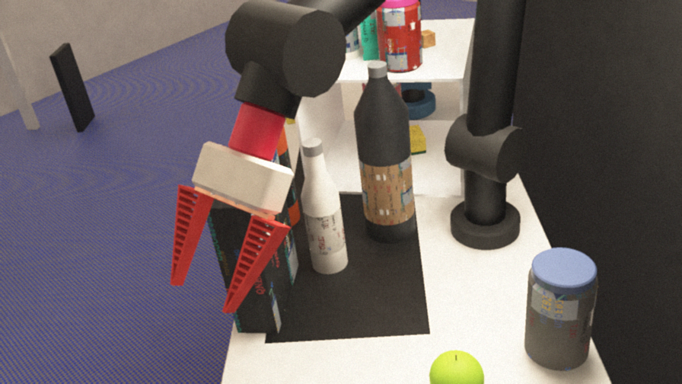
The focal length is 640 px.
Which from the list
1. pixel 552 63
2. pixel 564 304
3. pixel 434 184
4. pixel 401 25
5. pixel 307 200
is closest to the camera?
pixel 564 304

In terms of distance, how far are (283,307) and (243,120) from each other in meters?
0.405

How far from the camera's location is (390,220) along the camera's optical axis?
107.5cm

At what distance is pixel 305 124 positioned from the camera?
1.229 m

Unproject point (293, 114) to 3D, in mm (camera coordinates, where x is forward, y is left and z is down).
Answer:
(673, 50, -82)

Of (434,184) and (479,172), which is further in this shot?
(434,184)

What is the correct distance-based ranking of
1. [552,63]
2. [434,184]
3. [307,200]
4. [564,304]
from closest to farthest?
[564,304] → [307,200] → [434,184] → [552,63]

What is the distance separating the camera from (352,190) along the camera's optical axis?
1.249 m

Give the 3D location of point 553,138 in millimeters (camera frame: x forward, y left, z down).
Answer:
(1733, -580, -146)

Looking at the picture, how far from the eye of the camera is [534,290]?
30.95 inches

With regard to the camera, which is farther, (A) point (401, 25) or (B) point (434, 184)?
(B) point (434, 184)

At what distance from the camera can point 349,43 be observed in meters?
1.176

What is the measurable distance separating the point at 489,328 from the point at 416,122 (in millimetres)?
661

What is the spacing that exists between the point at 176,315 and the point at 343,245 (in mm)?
1291

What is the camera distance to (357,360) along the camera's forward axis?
889mm

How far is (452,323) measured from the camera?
0.927 m

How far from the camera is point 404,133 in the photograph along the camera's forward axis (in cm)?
100.5

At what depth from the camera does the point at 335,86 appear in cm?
142.5

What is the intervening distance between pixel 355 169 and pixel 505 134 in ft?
1.382

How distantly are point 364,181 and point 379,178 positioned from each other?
3.3cm

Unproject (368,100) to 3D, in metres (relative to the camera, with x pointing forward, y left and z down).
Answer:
(0.981, -0.043, -0.142)

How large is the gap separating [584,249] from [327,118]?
0.711m
